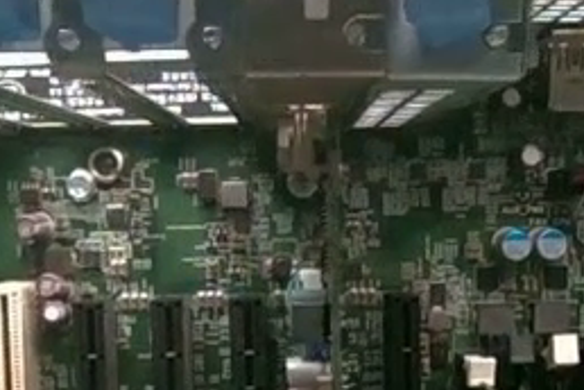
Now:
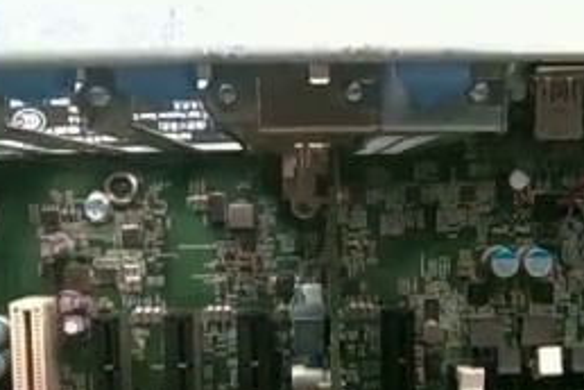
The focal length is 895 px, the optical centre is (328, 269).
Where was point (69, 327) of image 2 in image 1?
[49, 313]
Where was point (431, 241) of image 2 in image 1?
[437, 221]
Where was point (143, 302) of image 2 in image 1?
[129, 287]
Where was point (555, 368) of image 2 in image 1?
[571, 357]
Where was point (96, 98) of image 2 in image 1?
[65, 41]
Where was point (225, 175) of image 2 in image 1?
[217, 151]
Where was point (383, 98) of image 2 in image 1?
[389, 44]
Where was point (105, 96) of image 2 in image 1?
[74, 39]
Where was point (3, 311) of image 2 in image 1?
out of view
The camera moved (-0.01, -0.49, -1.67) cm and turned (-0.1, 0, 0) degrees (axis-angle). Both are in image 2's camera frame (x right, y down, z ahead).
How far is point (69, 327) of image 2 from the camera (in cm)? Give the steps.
Match in image 1: (49, 313)
Lens distortion: small
Without the rotation = (49, 313) rotated by (0.1, 0, 0) degrees = (49, 311)
Shift in x = 49 - 69 = -20 px
Pixels from centre = 49 - 328 = -279 px
Depth = (focal length * move right - pixels from centre * move ahead) / shift = (895 * (-0.01) - (-279) * (-1.67)) / (-20) = (-8.95 - 465.93) / (-20) = -474.88 / (-20) = 23.7 cm
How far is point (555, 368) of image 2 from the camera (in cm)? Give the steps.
Match in image 1: (571, 357)
Lens distortion: small
Without the rotation = (571, 357) rotated by (0.1, 0, 0) degrees = (571, 355)
Shift in x = 571 - 555 = 16 px
Pixels from centre = 571 - 328 = 243 px
Depth = (focal length * move right - pixels from centre * move ahead) / shift = (895 * (-0.01) - 243 * (-1.67)) / 16 = (-8.95 - (-405.81)) / 16 = 396.86 / 16 = 24.8 cm
